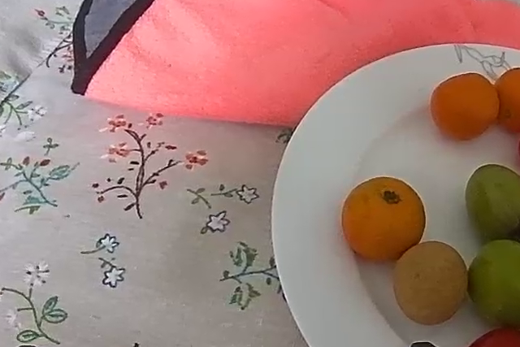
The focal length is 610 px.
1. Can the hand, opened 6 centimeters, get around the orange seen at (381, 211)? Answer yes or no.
yes
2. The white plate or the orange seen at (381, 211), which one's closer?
the orange
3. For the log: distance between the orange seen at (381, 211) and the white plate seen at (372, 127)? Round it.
6 centimeters
